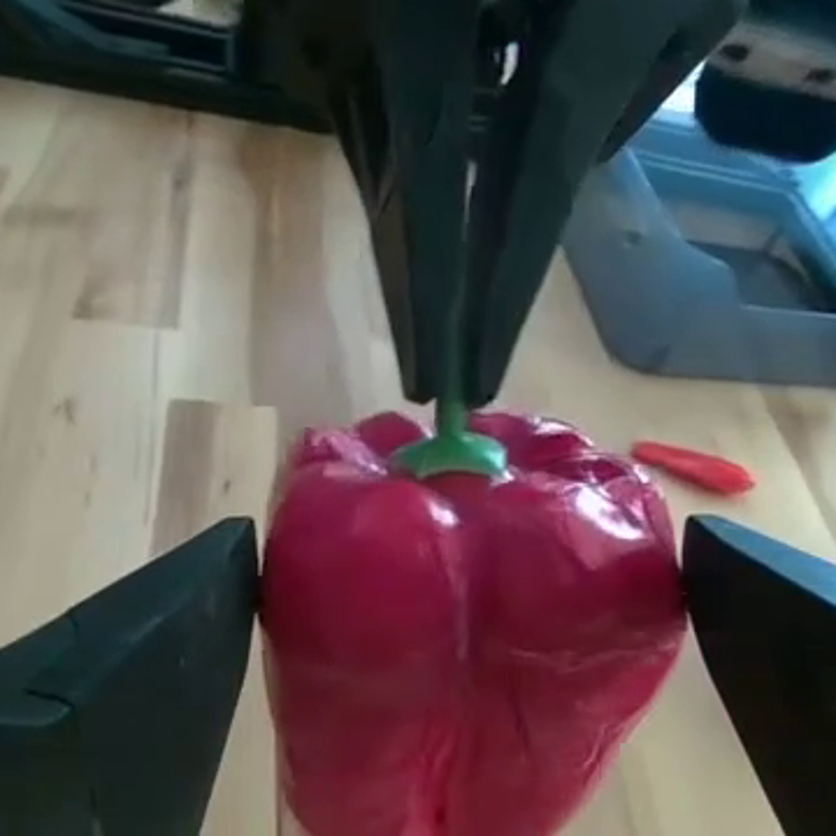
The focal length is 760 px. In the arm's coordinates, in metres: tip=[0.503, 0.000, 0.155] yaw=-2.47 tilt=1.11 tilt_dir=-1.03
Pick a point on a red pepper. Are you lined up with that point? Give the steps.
Red pepper: pixel (477, 604)
Where the gripper would land if lowered straight down: (482, 550)
Offset right in the image ~ -0.003 m
Offset up in the image ~ -0.012 m
Image right, in the arm's axes = (cos(yaw), sin(yaw)) = (cos(-2.47), sin(-2.47)) = (-0.783, -0.622)
Image up, in the arm's axes = (-sin(yaw), cos(yaw)) = (0.622, -0.783)
Move = offset right * image right + offset up * image up = -0.003 * (-0.783, -0.622) + (-0.012) * (0.622, -0.783) = (-0.005, 0.011) m
Goal = tip + move = (0.503, 0.000) + (-0.005, 0.011) = (0.498, 0.011) m
Distance to move = sqrt((-0.005)**2 + 0.011**2) = 0.012 m
Lined up (within 0.02 m)? 0.012 < 0.02, so yes
